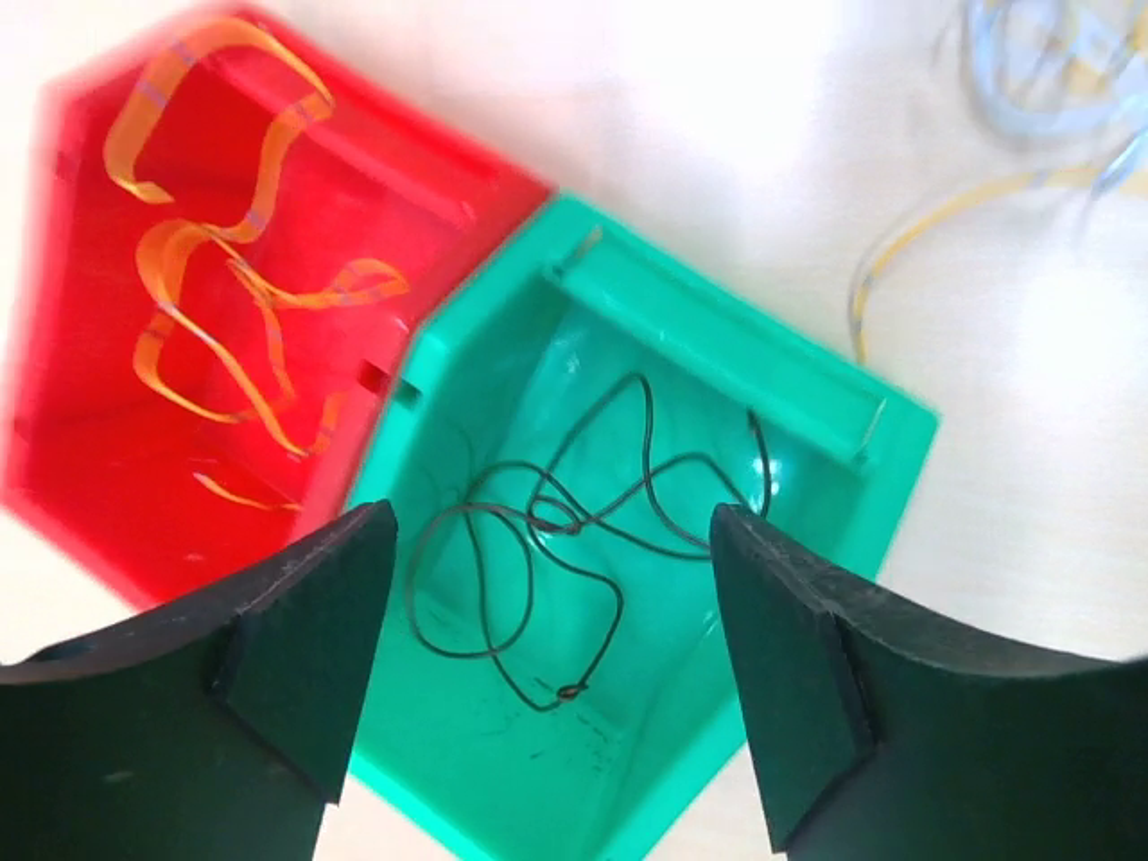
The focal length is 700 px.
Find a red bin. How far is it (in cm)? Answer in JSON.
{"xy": [165, 494], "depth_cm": 25.8}
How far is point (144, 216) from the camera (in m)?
0.215
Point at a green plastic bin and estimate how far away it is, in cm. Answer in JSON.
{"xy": [427, 716], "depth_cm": 23.4}
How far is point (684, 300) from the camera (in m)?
0.188
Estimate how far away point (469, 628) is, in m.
0.277
